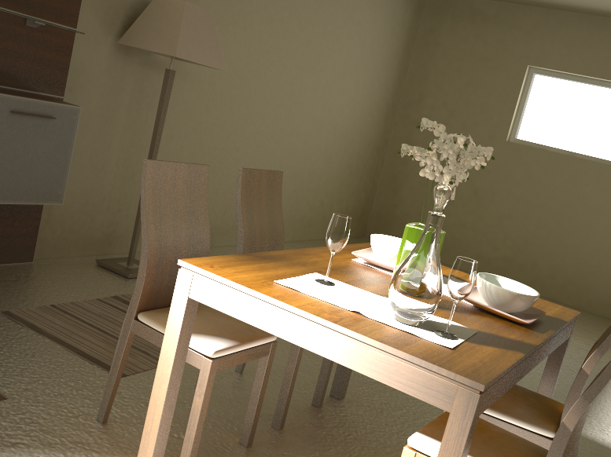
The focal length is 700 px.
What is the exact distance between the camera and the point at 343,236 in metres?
2.24

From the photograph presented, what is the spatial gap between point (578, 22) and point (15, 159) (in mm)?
5897

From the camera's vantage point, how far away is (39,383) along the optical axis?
2.87 meters

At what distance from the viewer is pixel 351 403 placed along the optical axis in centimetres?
340

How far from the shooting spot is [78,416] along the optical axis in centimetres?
268

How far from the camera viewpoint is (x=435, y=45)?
8.02 m

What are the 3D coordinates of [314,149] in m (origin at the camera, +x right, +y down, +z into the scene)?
(0.10, -0.79, 6.94)

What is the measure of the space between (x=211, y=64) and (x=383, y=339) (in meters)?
3.05

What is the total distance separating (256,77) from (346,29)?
1424 millimetres

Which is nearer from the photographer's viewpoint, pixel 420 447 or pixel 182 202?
pixel 420 447

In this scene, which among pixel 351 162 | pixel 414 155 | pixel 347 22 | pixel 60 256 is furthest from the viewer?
pixel 351 162

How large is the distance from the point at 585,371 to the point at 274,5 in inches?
169

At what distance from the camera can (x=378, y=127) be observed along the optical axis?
7981mm

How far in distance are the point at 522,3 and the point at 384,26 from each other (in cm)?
153

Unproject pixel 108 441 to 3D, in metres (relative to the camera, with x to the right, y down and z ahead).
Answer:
(-0.71, 0.77, 2.56)

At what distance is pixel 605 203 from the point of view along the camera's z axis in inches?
280

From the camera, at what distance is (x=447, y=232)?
315 inches

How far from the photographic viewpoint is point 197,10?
4381 millimetres

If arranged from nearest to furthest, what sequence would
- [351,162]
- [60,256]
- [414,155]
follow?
[414,155]
[60,256]
[351,162]

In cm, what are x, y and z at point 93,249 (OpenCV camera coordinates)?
(-146, 14, 485)

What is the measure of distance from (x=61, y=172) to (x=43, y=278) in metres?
0.67

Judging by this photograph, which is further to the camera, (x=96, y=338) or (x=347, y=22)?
(x=347, y=22)

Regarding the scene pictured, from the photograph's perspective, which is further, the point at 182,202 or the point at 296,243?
the point at 296,243
